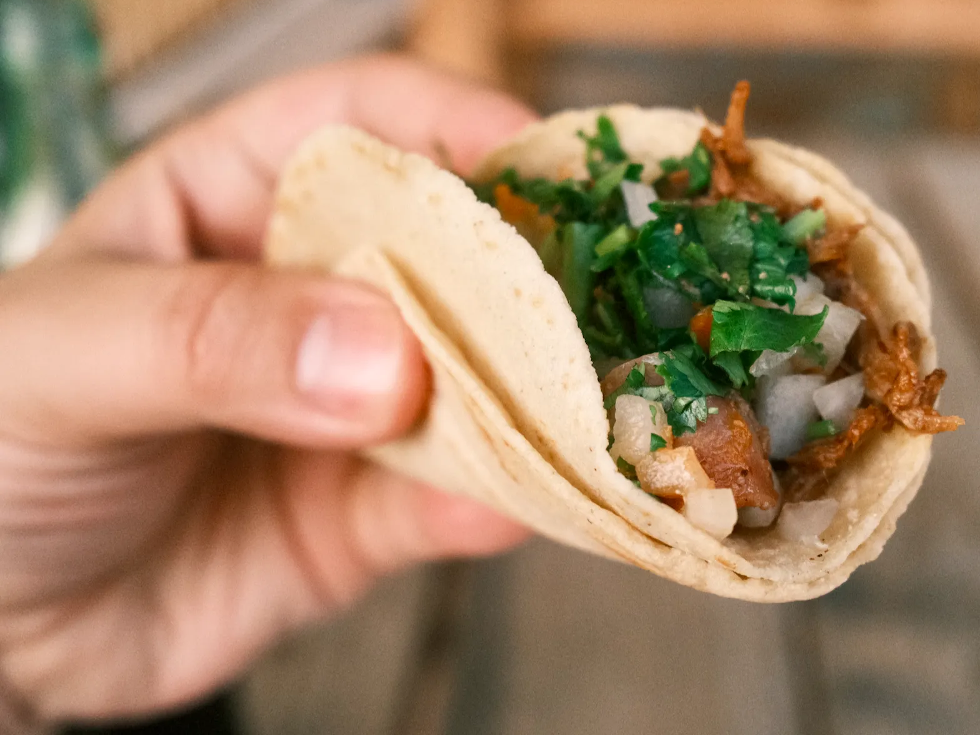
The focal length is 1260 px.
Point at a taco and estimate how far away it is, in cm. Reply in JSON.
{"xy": [645, 337], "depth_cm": 16.9}
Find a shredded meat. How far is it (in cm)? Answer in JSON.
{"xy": [885, 400], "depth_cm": 16.3}
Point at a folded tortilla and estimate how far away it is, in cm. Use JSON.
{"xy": [544, 360], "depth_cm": 15.8}
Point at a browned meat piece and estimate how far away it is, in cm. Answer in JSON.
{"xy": [735, 157], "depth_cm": 17.7}
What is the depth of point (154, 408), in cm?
18.2
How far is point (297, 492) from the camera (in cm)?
26.0
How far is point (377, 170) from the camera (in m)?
0.178
